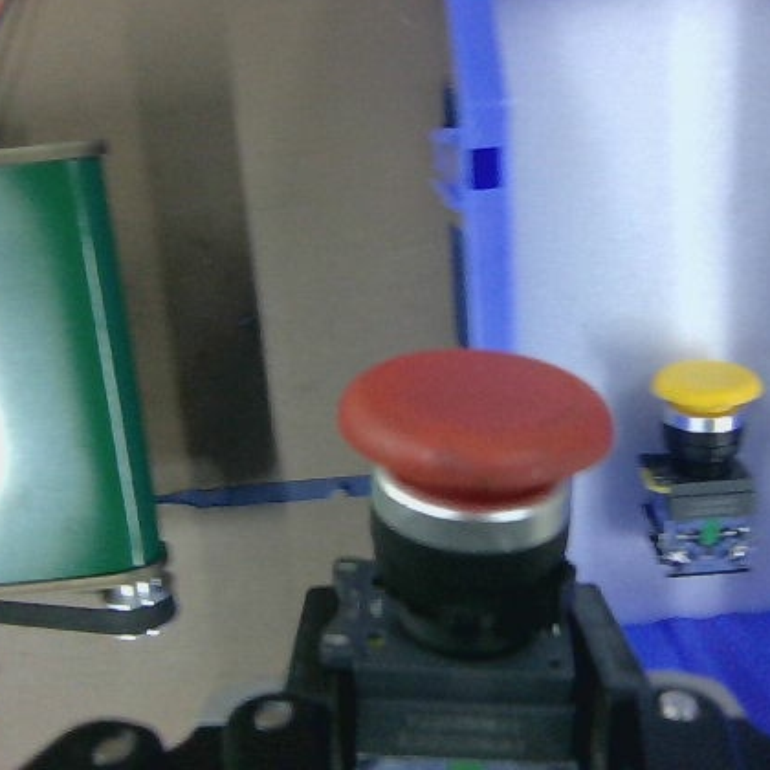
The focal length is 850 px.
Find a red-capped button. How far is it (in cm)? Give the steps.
Position in the image: (481, 429)
Opposite edges: (341, 429), (611, 429)
Size in the image = 611 - 341 = 270 px
Physical size: about 4.3 cm
Distance = focal length * physical size / size in the image = 850 * 4.3 / 270 = 13.5 cm
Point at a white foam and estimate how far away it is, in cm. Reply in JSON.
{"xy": [725, 123], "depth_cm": 31.8}
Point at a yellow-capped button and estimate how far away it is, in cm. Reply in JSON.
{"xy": [697, 385], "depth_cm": 31.7}
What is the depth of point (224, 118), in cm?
34.5
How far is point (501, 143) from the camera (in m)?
0.212
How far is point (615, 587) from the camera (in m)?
0.362
